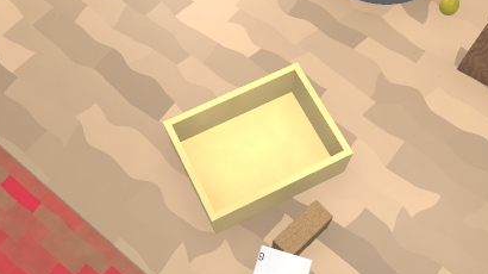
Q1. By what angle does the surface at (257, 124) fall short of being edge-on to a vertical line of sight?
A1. 90°.

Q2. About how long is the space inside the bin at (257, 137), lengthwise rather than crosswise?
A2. 166 mm.

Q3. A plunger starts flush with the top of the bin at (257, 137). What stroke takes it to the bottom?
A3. 54 mm.

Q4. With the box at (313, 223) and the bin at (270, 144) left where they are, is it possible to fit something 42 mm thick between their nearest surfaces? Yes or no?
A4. No.

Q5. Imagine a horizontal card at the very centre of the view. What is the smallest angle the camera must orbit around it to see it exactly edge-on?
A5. 65°.

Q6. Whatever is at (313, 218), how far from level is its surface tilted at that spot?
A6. 0°.

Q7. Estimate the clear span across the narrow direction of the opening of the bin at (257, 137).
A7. 121 mm.

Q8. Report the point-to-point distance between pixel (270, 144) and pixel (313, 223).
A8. 132 mm.

